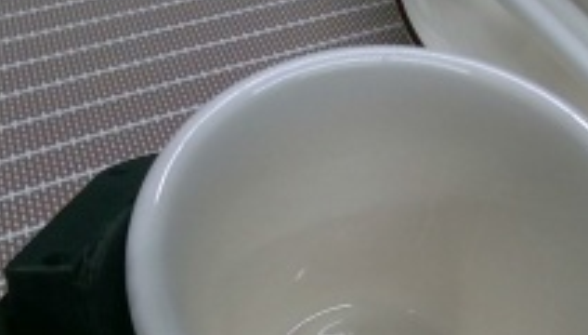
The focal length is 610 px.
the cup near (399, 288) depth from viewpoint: 4.8in.
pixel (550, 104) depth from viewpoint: 3.6in.
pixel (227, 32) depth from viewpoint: 8.0in.
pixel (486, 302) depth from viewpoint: 4.3in.
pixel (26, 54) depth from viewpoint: 7.8in.
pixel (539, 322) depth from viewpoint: 3.8in.
